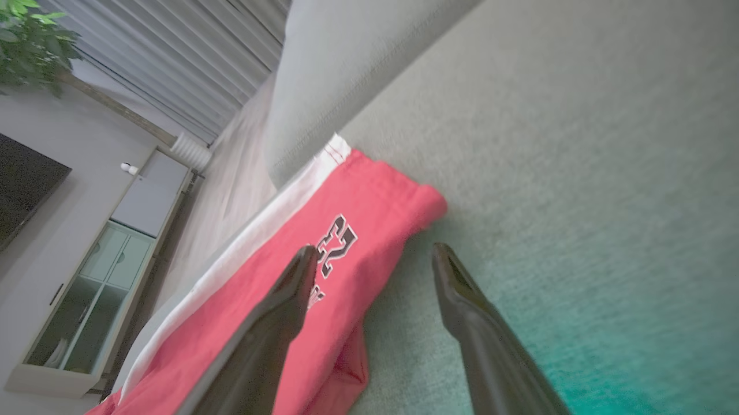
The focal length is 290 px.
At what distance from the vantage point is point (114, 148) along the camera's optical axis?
8.630 feet

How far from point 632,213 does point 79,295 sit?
8.216 feet

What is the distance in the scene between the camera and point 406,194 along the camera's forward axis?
5.52 inches

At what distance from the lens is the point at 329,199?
7.86 inches

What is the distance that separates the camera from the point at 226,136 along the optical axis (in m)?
3.146

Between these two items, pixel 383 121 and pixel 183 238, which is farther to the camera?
pixel 183 238

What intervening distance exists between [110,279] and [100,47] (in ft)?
8.856

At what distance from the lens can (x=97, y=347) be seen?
1.613 metres

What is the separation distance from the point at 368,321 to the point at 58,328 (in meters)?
2.323

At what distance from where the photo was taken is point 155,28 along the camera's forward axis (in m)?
2.765

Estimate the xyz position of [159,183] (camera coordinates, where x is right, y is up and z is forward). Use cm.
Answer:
(-179.2, 40.4, 237.9)

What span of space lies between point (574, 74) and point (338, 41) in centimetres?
49.5

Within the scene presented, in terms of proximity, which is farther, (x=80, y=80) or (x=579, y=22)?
(x=80, y=80)

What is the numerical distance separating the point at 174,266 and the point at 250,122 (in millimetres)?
1437

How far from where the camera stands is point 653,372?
2.87 inches

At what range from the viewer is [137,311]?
2.164 metres

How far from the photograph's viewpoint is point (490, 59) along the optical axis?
0.179m

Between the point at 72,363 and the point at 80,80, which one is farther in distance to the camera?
the point at 80,80

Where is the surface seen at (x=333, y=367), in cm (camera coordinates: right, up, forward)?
(-1.6, -6.0, 12.5)

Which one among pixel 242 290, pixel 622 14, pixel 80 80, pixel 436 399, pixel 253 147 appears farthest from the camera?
pixel 80 80

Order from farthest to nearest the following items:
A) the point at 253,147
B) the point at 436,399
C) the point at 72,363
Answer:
1. the point at 253,147
2. the point at 72,363
3. the point at 436,399

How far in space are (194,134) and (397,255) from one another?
14.135 ft

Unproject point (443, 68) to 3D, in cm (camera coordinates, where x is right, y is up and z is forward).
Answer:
(5.6, 12.4, 21.6)
